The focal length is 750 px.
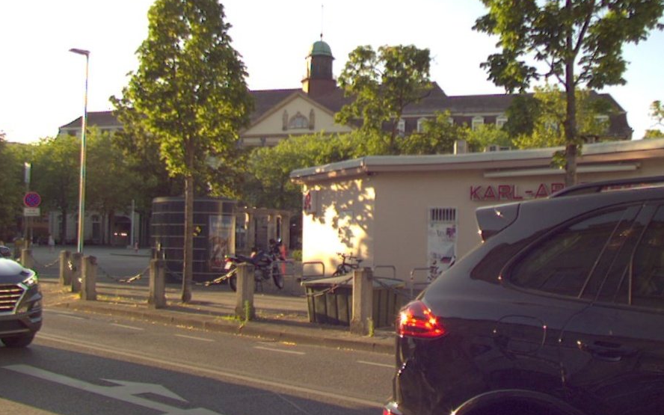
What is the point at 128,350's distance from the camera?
10.1 metres

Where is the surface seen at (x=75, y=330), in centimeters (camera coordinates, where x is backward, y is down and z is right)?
(-1257, 203, -433)

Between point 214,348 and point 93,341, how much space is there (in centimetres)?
186

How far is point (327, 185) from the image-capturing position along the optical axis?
2629 cm

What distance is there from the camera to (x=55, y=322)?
13.8 meters

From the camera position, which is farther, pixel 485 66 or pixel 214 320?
pixel 214 320

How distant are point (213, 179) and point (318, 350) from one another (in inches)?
702

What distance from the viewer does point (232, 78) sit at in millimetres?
16954

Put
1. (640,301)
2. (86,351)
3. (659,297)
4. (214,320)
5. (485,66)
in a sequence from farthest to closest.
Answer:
(214,320), (485,66), (86,351), (640,301), (659,297)

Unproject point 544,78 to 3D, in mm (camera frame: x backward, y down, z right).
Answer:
(-10445, -1753, 2964)

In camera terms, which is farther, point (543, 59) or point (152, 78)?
point (152, 78)

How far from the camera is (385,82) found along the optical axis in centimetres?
3118

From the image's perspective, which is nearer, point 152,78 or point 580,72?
point 580,72

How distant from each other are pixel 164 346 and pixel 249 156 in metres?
19.0

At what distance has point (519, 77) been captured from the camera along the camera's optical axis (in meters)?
10.5

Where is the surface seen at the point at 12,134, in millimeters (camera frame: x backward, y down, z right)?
(-36220, -3392, -15484)

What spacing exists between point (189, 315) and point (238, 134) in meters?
4.35

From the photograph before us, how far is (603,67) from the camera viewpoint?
35.2 ft

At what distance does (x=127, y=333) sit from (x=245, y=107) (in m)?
6.14

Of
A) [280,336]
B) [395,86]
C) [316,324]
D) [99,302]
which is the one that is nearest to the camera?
[280,336]

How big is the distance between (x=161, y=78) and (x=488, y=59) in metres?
7.52

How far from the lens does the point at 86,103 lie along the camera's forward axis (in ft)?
76.2

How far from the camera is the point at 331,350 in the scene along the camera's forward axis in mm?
11584
